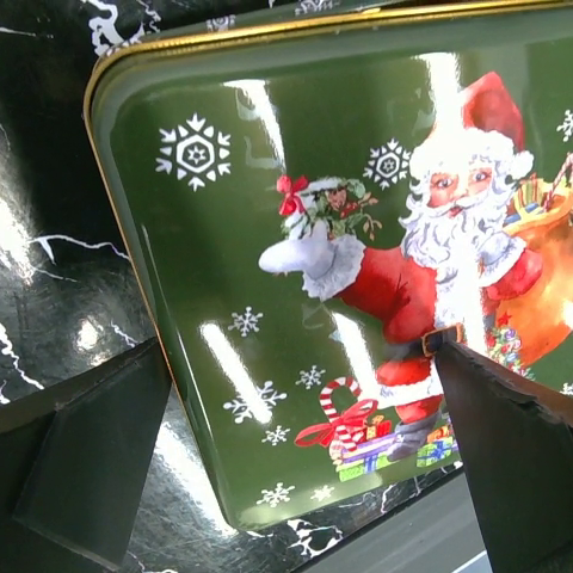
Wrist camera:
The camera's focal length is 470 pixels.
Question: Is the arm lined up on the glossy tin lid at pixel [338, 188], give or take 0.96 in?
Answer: No.

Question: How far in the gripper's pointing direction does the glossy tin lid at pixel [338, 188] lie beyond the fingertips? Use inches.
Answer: 0.4

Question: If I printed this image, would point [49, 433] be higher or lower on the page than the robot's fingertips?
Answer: Lower.

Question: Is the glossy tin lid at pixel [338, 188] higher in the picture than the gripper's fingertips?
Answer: Yes.

